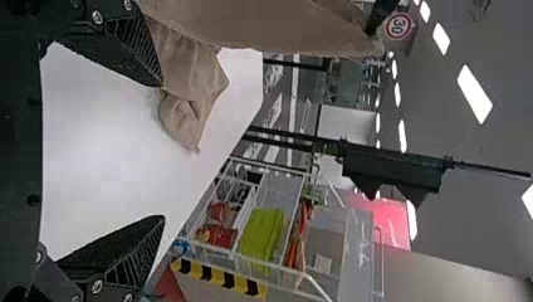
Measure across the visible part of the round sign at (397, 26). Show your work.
Real size ≈ 44.3 cm
Edges: (386, 26), (411, 26)
Apparent size = 411 - 386 = 25 px
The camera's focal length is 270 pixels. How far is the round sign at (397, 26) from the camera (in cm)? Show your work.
Distance = focal length * real size / apparent size = 270 * 44.3 / 25 = 478.4 cm
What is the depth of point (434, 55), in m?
5.69
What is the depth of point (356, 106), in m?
11.22
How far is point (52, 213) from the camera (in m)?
0.30
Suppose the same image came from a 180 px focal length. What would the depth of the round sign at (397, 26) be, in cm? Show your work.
Distance = focal length * real size / apparent size = 180 * 44.3 / 25 = 319.0 cm
